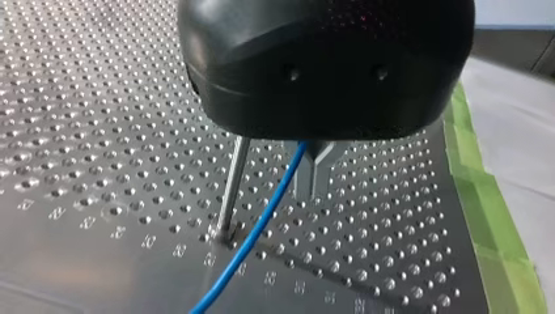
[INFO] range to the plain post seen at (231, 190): 9.6 inches.
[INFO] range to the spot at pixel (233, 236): 10.6 inches.
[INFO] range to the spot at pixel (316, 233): 11.5 inches.
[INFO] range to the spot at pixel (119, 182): 11.1 inches.
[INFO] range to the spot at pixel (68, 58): 15.3 inches.
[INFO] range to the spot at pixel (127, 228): 10.0 inches.
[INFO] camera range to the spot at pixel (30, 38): 15.8 inches.
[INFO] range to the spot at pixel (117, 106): 13.7 inches.
